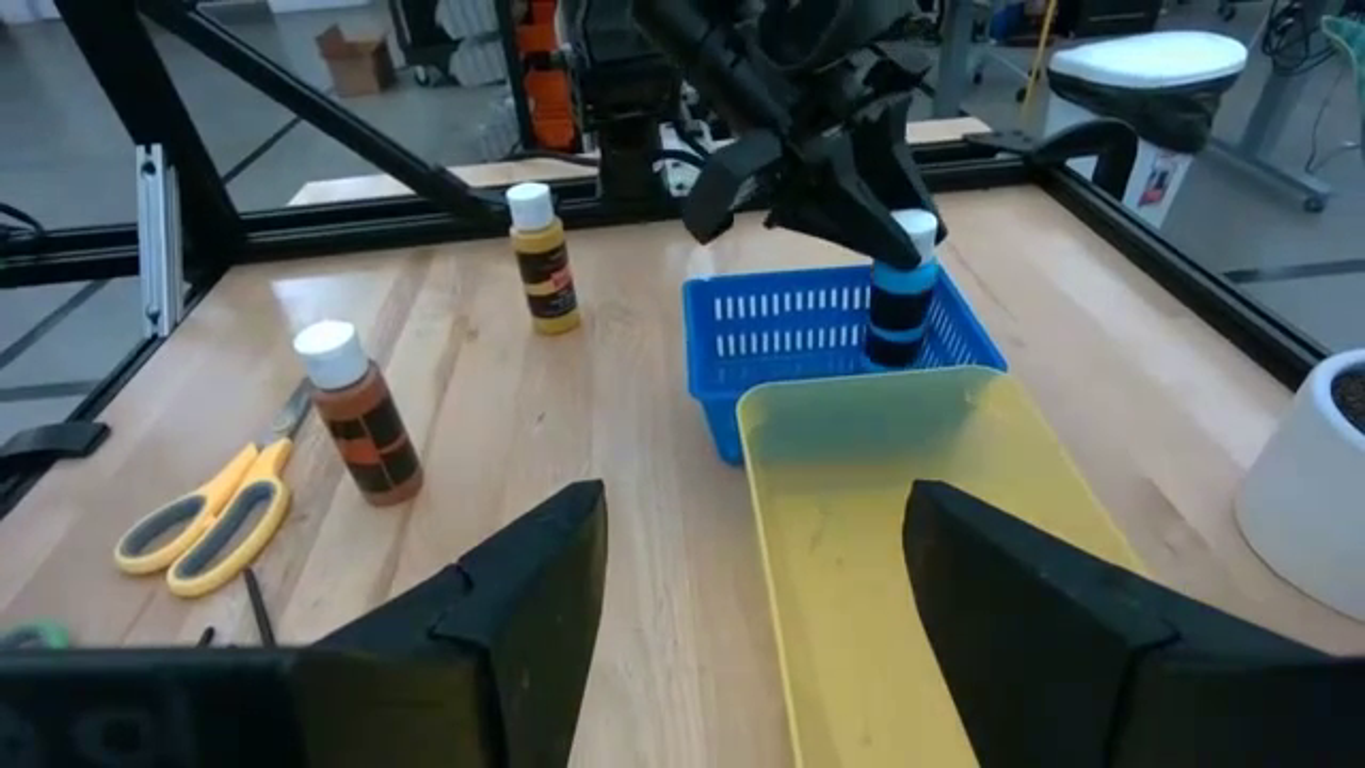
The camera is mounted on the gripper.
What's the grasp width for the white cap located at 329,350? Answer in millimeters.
About 26 mm across.
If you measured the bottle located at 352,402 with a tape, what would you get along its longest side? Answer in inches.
I'd put the bottle located at 352,402 at 4.0 in.
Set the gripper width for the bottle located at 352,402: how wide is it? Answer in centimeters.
Best guess: 3.1 cm.
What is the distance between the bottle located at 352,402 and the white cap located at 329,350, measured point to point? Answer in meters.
Best guess: 0.028 m.
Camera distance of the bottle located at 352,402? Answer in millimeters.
The depth is 324 mm.
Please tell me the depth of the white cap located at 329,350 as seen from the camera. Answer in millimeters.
310 mm or so.
